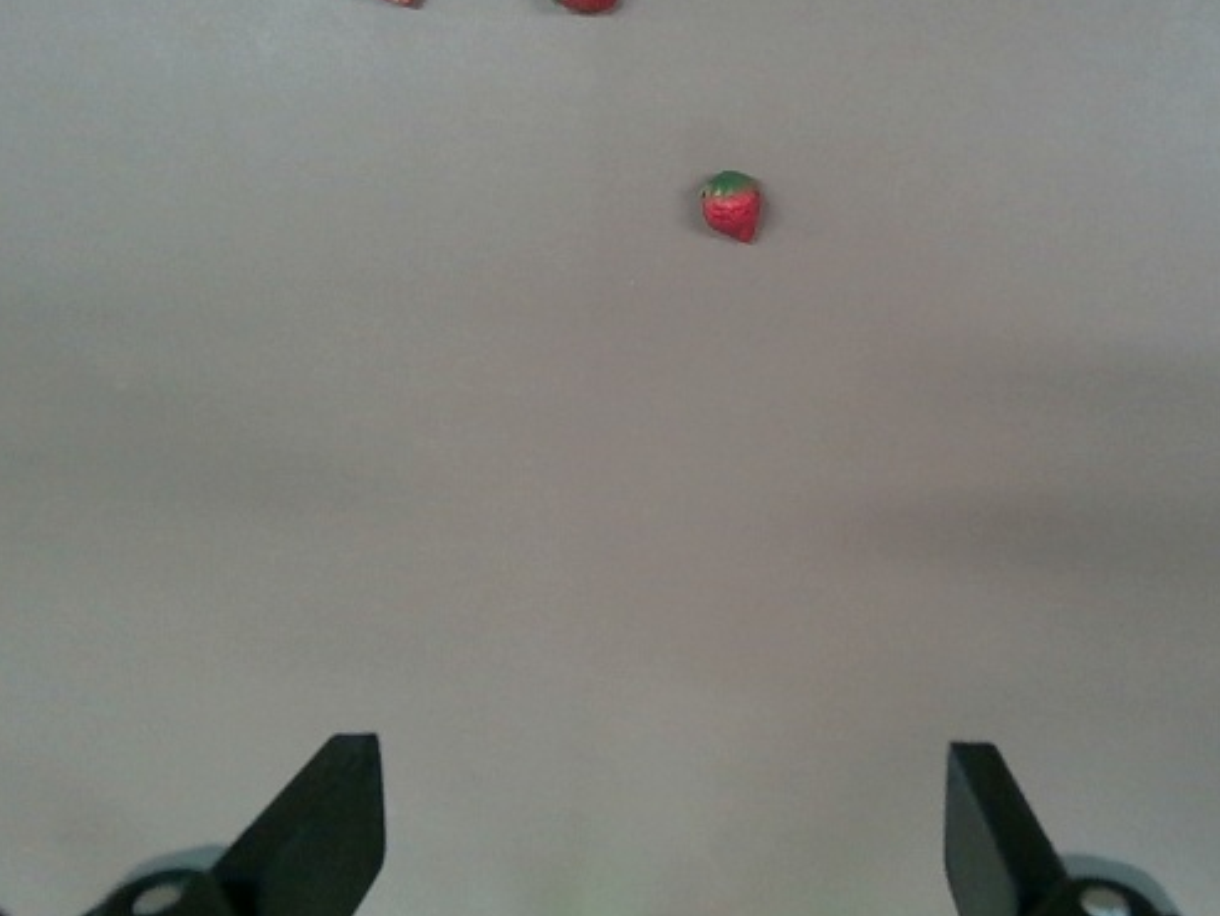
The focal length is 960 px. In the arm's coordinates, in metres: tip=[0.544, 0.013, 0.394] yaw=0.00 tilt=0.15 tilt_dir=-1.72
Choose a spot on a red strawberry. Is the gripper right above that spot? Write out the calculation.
Red strawberry: at (733, 196)
Going straight down, the gripper lands at: (725, 332)
Gap right in the picture: about 0.007 m
Gap up in the picture: about 0.077 m
Picture right, in the arm's axes = (cos(yaw), sin(yaw)) = (cos(0.00), sin(0.00)) = (1.000, 0.000)
Picture up, in the arm's axes = (-sin(yaw), cos(yaw)) = (0.000, 1.000)
Move = gap right * picture right + gap up * picture up = 0.007 * (1.000, 0.000) + 0.077 * (0.000, 1.000) = (0.007, 0.077) m
New position = tip + move = (0.544, 0.013) + (0.007, 0.077) = (0.551, 0.090) m
Distance to move = sqrt(0.007^2 + 0.077^2) = 0.077 m
Lined up (within 0.02 m)? 0.077 >= 0.02, so no
